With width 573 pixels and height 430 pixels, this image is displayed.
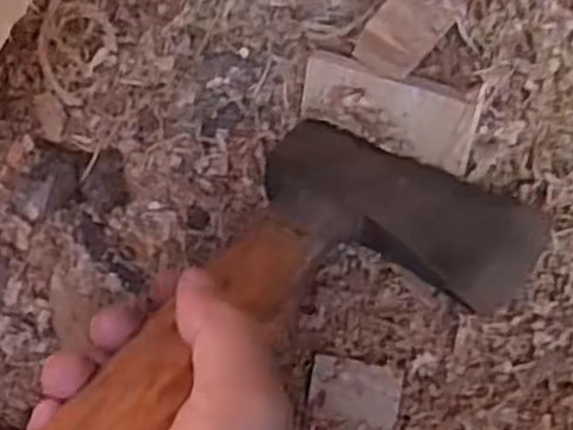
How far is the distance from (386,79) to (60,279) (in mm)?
166

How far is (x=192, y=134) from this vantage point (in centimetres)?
39.3

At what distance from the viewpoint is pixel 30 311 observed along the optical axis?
0.39 metres

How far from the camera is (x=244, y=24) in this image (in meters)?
0.40

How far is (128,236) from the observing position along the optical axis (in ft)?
1.27

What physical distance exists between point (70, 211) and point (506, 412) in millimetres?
202

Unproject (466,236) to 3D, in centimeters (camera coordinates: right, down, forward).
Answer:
(6.7, 0.8, 33.4)

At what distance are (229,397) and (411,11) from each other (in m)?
0.18

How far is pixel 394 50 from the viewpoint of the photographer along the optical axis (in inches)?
13.81

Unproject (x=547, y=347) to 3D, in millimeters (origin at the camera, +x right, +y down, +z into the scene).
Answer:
(104, 53, 362)

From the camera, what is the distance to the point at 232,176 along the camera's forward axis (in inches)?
15.30

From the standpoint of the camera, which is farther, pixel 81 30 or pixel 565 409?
pixel 81 30

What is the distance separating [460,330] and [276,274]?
9.3 cm

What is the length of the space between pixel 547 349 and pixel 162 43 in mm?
207

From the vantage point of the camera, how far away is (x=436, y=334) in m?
0.36

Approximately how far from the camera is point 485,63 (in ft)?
1.16

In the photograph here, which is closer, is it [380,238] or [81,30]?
[380,238]

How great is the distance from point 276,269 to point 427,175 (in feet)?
0.28

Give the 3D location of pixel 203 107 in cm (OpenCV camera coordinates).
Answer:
(-3.7, -4.8, 39.6)

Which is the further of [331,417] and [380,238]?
[331,417]

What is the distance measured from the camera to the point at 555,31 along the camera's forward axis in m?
0.37
